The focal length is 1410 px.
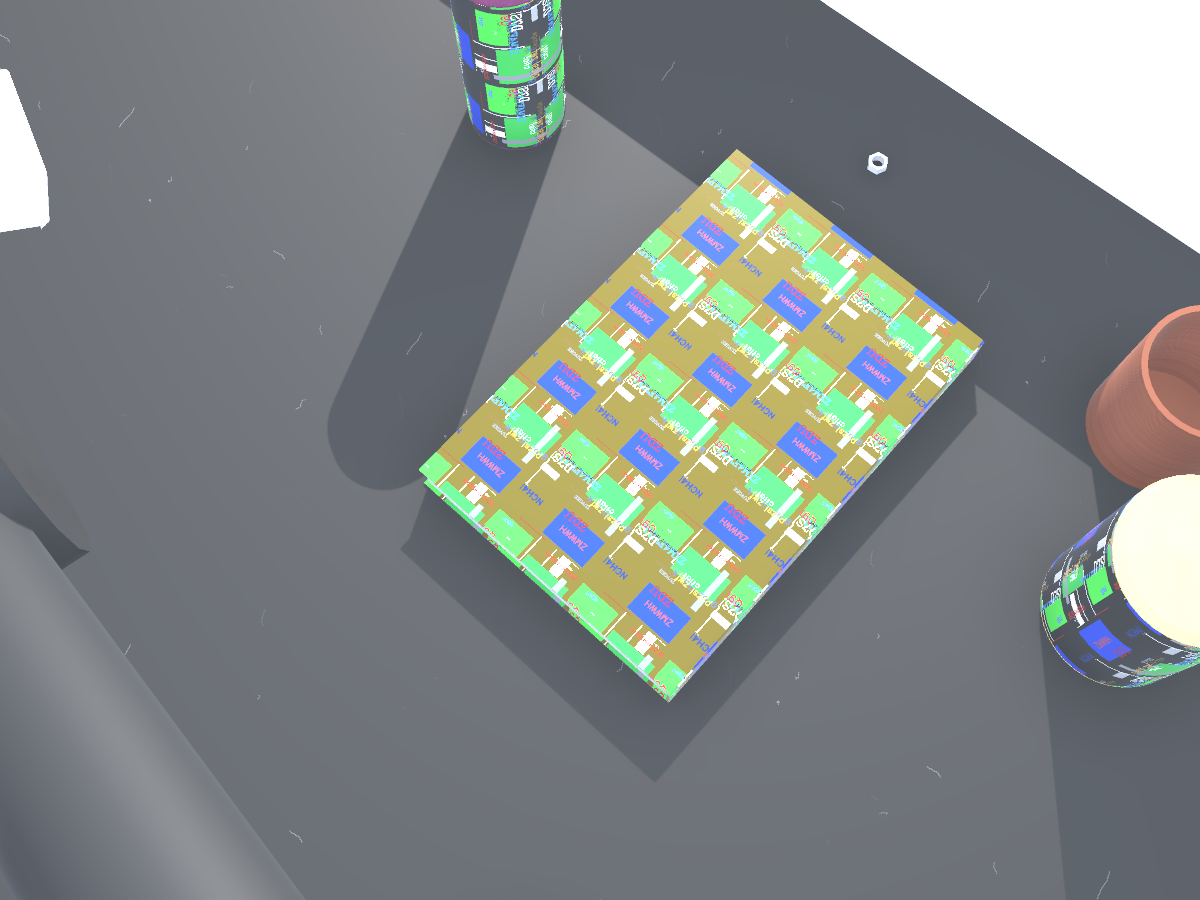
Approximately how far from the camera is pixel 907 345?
703 millimetres

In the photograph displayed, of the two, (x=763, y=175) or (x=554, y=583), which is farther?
(x=763, y=175)

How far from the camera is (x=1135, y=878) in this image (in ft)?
2.113

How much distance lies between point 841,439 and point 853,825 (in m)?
0.182

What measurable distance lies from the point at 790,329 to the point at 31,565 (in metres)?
0.414

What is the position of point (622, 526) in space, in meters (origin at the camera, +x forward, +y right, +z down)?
(0.674, 0.011, 0.037)

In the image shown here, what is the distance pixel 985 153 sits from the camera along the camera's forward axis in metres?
0.763

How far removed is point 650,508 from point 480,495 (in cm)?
8.2

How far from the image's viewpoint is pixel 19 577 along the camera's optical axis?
1.258ft

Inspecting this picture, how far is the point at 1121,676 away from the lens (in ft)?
2.119

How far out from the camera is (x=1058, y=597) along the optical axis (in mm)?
653

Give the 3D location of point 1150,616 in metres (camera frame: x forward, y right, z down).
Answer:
(0.573, 0.224, 0.068)

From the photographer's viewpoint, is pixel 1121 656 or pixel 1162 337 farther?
pixel 1162 337

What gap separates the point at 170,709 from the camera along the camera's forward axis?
66.9 centimetres

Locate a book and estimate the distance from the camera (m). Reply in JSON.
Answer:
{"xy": [700, 420], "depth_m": 0.691}

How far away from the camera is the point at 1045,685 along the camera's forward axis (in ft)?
2.205

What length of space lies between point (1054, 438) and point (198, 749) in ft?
1.465

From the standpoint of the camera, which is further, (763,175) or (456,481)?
(763,175)
